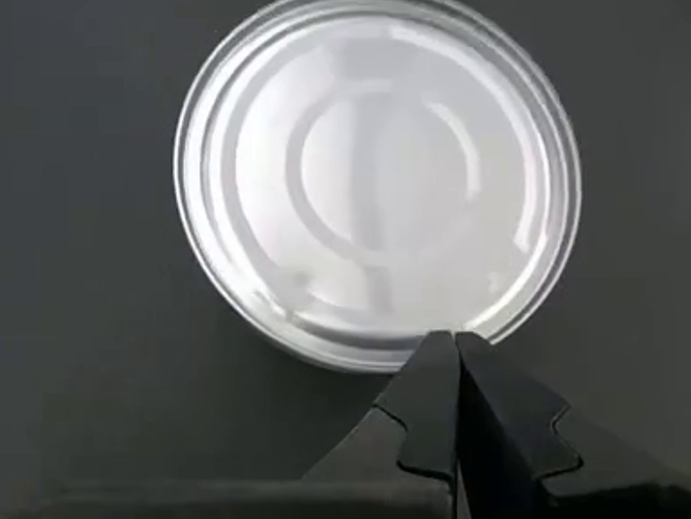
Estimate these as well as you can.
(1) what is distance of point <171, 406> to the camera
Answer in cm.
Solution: 14.2 cm
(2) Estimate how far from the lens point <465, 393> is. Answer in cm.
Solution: 8.1 cm
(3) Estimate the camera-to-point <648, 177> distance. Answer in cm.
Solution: 17.3 cm
